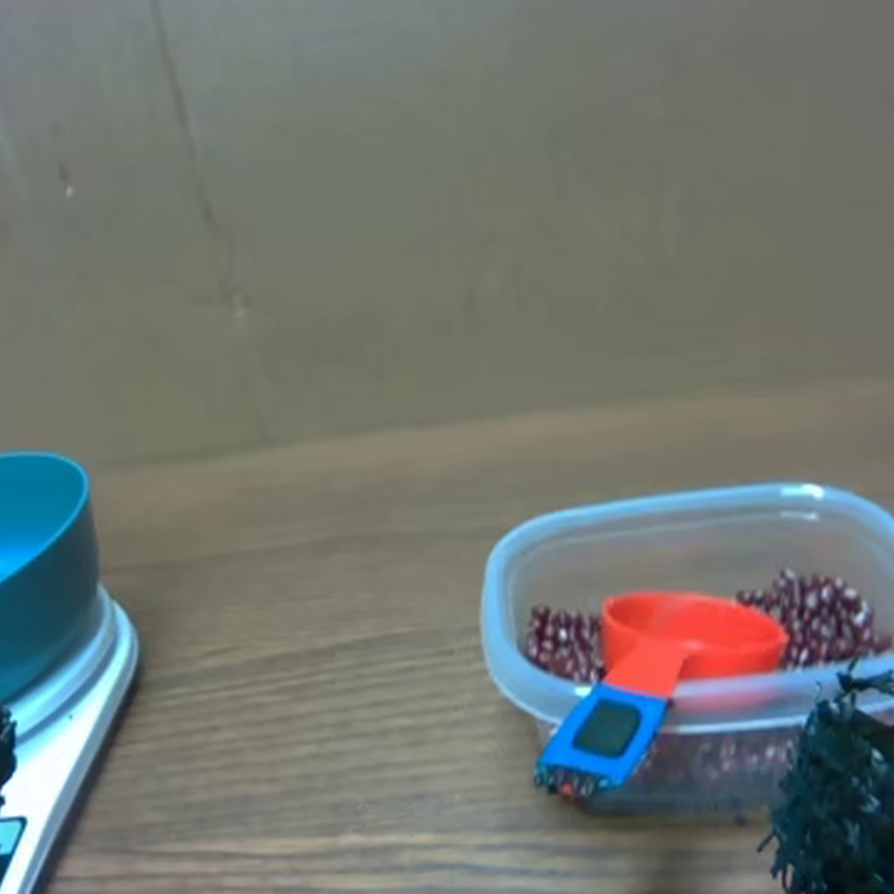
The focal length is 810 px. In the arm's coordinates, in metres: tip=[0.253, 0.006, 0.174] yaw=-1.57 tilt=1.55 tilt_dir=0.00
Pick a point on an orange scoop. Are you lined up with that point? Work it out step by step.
Orange scoop: at (699, 622)
Spot straight below the gripper: below the image
Error right in the image: about 0.089 m
Error up in the image: about 0.179 m
Image right, in the arm's axes = (cos(yaw), sin(yaw)) = (cos(-1.57), sin(-1.57)) = (0.001, -1.000)
Image up, in the arm's axes = (-sin(yaw), cos(yaw)) = (1.000, 0.001)
Move = error right * image right + error up * image up = 0.089 * (0.001, -1.000) + 0.179 * (1.000, 0.001) = (0.179, -0.089) m
New position = tip + move = (0.253, 0.006) + (0.179, -0.089) = (0.432, -0.083) m
Distance to move = sqrt(0.179^2 + (-0.089)^2) = 0.200 m
Lined up (within 0.02 m)? 0.200 >= 0.02, so no
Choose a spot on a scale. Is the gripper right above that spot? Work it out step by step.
Scale: at (63, 708)
Spot straight below the gripper: below the image
Error right in the image: about -0.186 m
Error up in the image: about 0.203 m
Image right, in the arm's axes = (cos(yaw), sin(yaw)) = (cos(-1.57), sin(-1.57)) = (0.001, -1.000)
Image up, in the arm's axes = (-sin(yaw), cos(yaw)) = (1.000, 0.001)
Move = error right * image right + error up * image up = -0.186 * (0.001, -1.000) + 0.203 * (1.000, 0.001) = (0.203, 0.186) m
New position = tip + move = (0.253, 0.006) + (0.203, 0.186) = (0.456, 0.192) m
Distance to move = sqrt(0.203^2 + 0.186^2) = 0.275 m
Lined up (within 0.02 m)? 0.275 >= 0.02, so no
